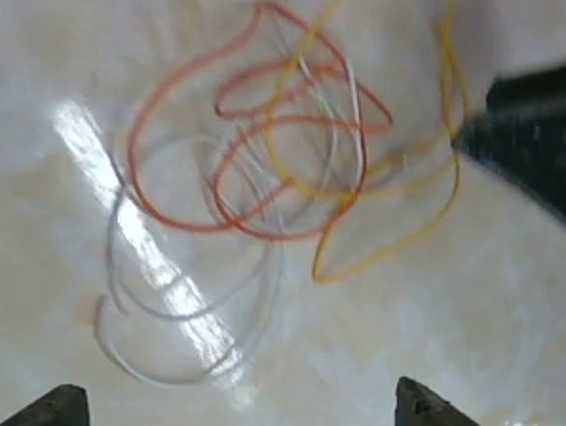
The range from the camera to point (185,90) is 10.9 in.
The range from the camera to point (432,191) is 13.4 in.
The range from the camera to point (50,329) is 9.7 in.
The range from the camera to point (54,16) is 9.9 in.
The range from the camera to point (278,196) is 11.7 in.
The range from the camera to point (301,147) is 12.0 in.
